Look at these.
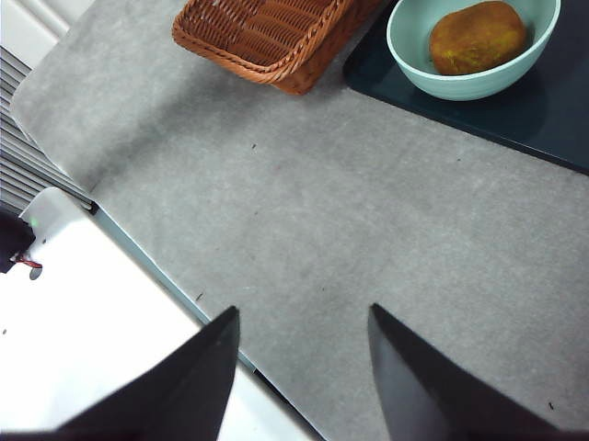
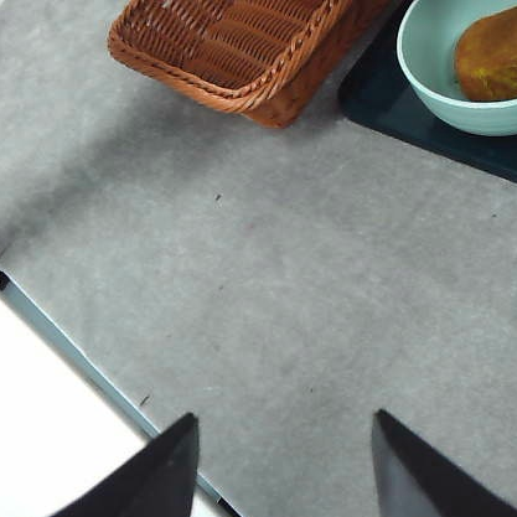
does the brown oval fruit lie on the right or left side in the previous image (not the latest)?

right

